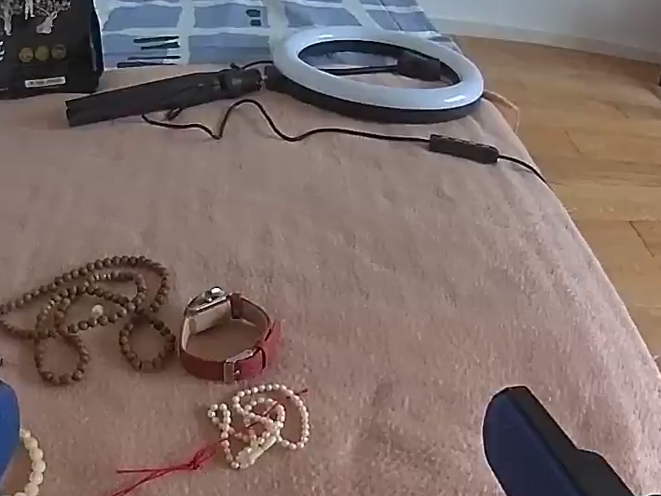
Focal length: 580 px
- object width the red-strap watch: 6.0 centimetres
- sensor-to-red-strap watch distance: 35.3 centimetres
